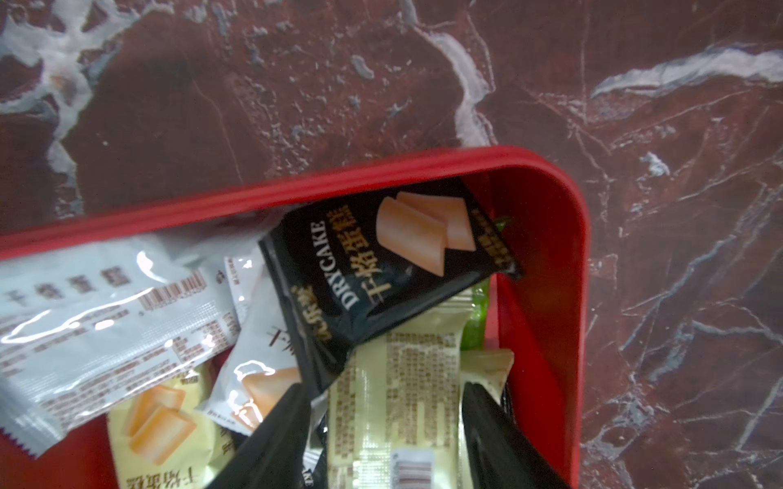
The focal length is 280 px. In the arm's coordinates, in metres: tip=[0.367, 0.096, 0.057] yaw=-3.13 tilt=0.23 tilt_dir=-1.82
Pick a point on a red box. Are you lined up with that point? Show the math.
Red box: at (553, 398)
Spot straight below the gripper: (386, 397)
Offset right in the picture ≈ 0.057 m
Offset up in the picture ≈ 0.000 m
Picture right, in the arm's axes = (cos(yaw), sin(yaw)) = (cos(-3.13), sin(-3.13)) = (-1.000, -0.012)
Picture up, in the arm's axes = (-sin(yaw), cos(yaw)) = (0.012, -1.000)
Move = offset right × picture right + offset up × picture up = 0.057 × (-1.000, -0.012) + 0.000 × (0.012, -1.000) = (-0.057, -0.001) m
New position = tip + move = (0.367, 0.096) + (-0.057, -0.001) = (0.310, 0.095) m
Length of the move = √((-0.057)² + (-0.001)²) = 0.057 m
Lined up (within 0.02 m)? 0.057 ≥ 0.02, so no
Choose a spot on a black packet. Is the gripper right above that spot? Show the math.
Black packet: at (352, 289)
Spot straight below the gripper: (386, 397)
Offset right in the picture ≈ -0.011 m
Offset up in the picture ≈ 0.040 m
Picture right, in the arm's axes = (cos(yaw), sin(yaw)) = (cos(-3.13), sin(-3.13)) = (-1.000, -0.012)
Picture up, in the arm's axes = (-sin(yaw), cos(yaw)) = (0.012, -1.000)
Move = offset right × picture right + offset up × picture up = -0.011 × (-1.000, -0.012) + 0.040 × (0.012, -1.000) = (0.011, -0.040) m
New position = tip + move = (0.367, 0.096) + (0.011, -0.040) = (0.378, 0.056) m
Length of the move = √(0.011² + (-0.040)²) = 0.041 m
Lined up (within 0.02 m)? 0.041 ≥ 0.02, so no
